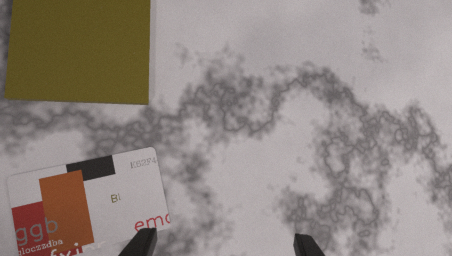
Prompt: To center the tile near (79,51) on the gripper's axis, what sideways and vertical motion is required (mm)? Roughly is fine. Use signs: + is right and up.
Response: [-95, +70]

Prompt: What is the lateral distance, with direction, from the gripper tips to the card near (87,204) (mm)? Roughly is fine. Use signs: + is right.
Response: -86

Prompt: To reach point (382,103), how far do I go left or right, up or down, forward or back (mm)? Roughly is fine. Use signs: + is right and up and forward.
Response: [+130, +20, +137]

